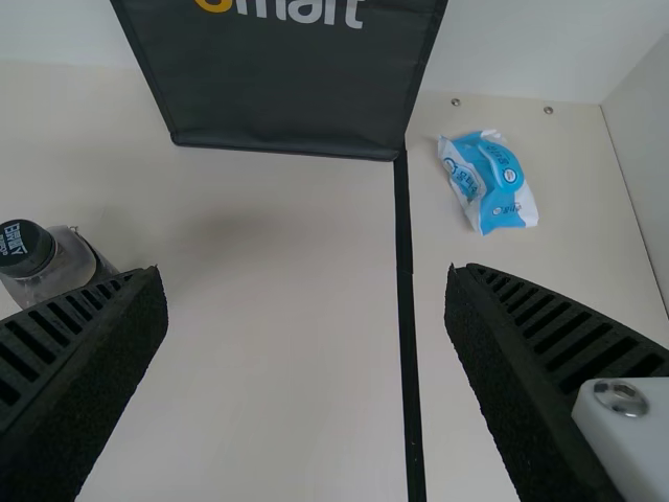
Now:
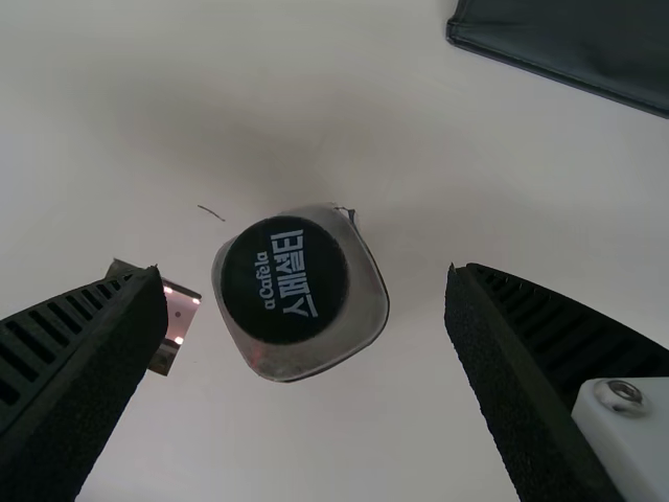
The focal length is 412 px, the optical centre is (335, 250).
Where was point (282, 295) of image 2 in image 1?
[11, 248]
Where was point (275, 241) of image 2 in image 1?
[6, 229]
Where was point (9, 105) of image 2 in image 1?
out of view
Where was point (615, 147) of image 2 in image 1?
[285, 176]
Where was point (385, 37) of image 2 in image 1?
[138, 150]
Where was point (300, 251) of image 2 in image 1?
[18, 231]
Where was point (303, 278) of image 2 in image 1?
[20, 240]
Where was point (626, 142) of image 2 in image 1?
[291, 172]
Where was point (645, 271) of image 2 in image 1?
[315, 237]
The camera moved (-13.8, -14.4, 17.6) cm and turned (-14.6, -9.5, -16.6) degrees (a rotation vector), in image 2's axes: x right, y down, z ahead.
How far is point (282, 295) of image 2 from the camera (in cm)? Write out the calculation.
Match in image 1: (11, 248)
Lens distortion: small
Corrected for the turn = (11, 248) rotated by (14.6, 9.5, 16.6) degrees = (122, 67)
Disparity in y = 67 - 295 = -228 px
Pixels from centre = 67 - 250 = -183 px
Depth = (focal length * move down - pixels from centre * move ahead) / disparity = (412 * (-14.4) - (-183) * 17.6) / (-228) = (-5932.8 - (-3220.8)) / (-228) = -2712 / (-228) = 11.9 cm
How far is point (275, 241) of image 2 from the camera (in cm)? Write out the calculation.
Match in image 1: (6, 229)
Lens distortion: small
Corrected for the turn = (6, 229) rotated by (14.6, 9.5, 16.6) degrees = (119, 47)
Disparity in y = 47 - 241 = -194 px
Pixels from centre = 47 - 250 = -203 px
Depth = (focal length * move down - pixels from centre * move ahead) / disparity = (412 * (-14.4) - (-203) * 17.6) / (-194) = (-5932.8 - (-3572.8)) / (-194) = -2360 / (-194) = 12.2 cm
